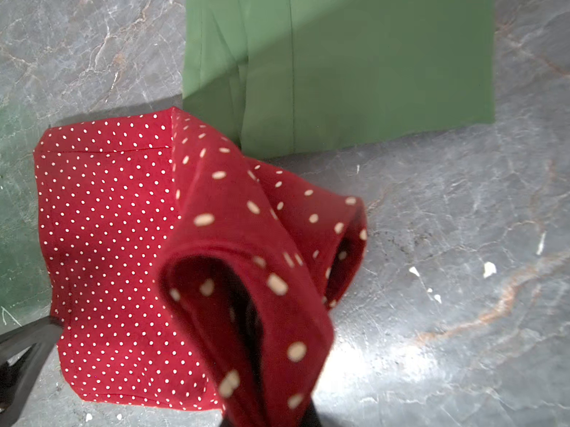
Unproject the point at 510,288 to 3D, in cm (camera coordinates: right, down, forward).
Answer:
(15.7, 4.9, 17.9)

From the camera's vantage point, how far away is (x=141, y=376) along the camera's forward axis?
237 millimetres

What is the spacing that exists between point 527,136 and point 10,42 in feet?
1.76

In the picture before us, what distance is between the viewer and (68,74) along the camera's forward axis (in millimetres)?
267

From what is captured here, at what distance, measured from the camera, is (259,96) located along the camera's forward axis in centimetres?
19.5

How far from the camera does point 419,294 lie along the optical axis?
0.631 ft

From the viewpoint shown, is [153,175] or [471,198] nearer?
[471,198]

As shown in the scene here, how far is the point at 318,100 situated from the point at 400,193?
9.1cm

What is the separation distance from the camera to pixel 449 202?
184 millimetres

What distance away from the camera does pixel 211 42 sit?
21.4cm

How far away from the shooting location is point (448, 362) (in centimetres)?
19.1

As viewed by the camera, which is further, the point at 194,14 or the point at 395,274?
the point at 194,14

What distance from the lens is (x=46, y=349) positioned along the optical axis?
19.5 centimetres

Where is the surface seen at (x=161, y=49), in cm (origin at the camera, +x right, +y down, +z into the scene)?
(-12.2, -15.0, 23.5)

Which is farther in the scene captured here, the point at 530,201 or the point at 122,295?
the point at 122,295

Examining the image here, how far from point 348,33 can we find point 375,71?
0.03 metres

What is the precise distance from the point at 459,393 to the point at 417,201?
0.14 metres

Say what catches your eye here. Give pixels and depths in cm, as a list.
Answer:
- dark green skirt (371, 73): 17.7 cm
